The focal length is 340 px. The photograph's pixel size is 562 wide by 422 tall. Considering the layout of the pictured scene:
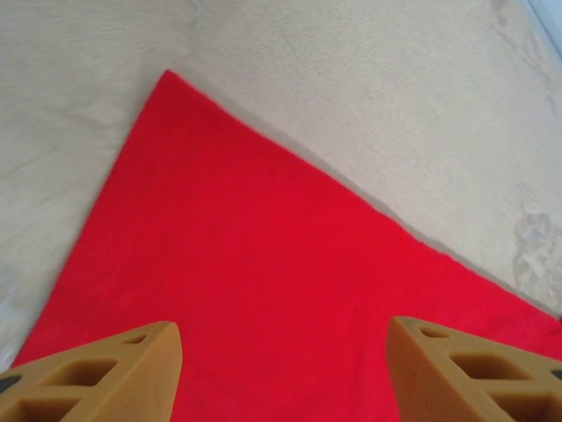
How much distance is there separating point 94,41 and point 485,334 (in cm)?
31.3

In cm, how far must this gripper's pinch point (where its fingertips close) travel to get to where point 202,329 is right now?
8.0

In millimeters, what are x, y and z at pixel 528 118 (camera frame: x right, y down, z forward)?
(208, -75, 281)

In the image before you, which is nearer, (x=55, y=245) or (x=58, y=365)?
(x=58, y=365)

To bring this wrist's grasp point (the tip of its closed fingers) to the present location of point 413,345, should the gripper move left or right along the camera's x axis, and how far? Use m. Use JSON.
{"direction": "right", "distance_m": 0.029}

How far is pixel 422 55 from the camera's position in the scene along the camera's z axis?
0.222m

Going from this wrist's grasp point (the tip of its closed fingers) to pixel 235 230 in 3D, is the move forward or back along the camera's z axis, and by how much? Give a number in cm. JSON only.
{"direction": "forward", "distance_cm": 7.3}

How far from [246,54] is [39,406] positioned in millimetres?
156

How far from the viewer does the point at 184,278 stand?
157 millimetres

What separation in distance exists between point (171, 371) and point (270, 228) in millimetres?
96

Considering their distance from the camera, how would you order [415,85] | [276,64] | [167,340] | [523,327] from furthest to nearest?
[523,327]
[415,85]
[276,64]
[167,340]

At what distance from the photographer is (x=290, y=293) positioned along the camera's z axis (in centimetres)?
18.2

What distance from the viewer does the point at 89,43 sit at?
0.136 m

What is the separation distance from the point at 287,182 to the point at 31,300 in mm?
122

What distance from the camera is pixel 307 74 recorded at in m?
0.183

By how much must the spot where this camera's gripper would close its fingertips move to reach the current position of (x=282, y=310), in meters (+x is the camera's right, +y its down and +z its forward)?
(0.002, 0.019, 0.087)

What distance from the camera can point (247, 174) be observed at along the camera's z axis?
169 millimetres

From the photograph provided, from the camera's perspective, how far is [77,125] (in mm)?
135

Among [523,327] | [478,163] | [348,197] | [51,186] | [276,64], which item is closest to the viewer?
[51,186]

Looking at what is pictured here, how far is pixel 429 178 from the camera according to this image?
0.230 meters

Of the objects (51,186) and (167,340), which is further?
(51,186)

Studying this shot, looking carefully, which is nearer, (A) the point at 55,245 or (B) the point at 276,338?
(A) the point at 55,245

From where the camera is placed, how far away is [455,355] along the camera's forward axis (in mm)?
70

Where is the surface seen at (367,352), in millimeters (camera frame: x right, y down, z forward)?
(55, 88, 209)

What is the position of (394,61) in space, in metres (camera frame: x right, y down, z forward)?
(0.073, -0.092, 0.211)

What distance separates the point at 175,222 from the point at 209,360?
6.9 centimetres

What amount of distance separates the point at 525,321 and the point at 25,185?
361mm
